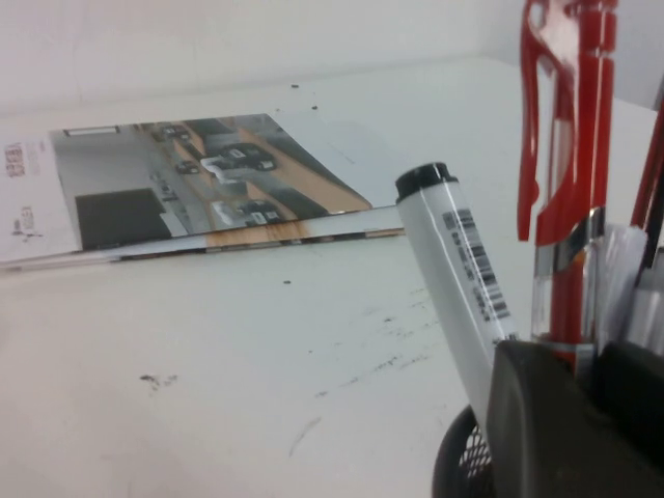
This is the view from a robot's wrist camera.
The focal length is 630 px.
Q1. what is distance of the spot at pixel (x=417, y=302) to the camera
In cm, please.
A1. I'd say 38.6 cm.

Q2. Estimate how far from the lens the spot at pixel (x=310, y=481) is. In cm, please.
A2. Around 26.2 cm.

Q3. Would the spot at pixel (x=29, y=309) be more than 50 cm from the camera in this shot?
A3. no

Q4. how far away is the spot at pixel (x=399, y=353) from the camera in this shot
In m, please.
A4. Around 0.341 m.

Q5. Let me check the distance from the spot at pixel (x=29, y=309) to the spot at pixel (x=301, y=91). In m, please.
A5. roughly 0.515 m

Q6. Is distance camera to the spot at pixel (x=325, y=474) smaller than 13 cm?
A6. no

